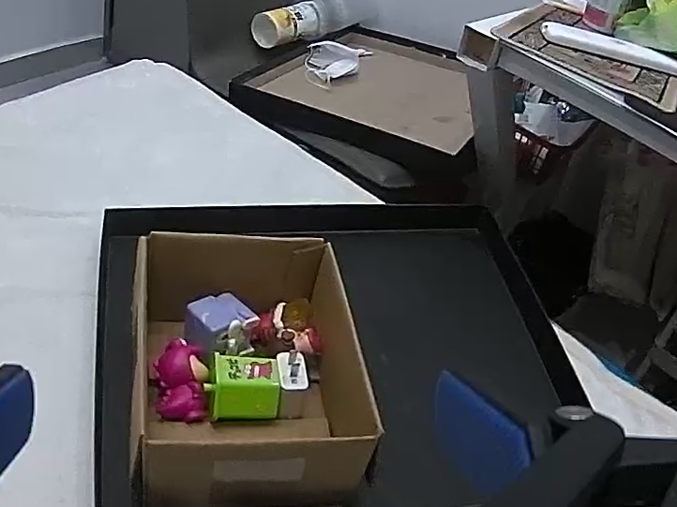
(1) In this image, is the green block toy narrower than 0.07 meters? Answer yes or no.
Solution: Yes.
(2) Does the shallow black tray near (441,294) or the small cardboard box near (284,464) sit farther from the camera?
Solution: The more distant is the shallow black tray.
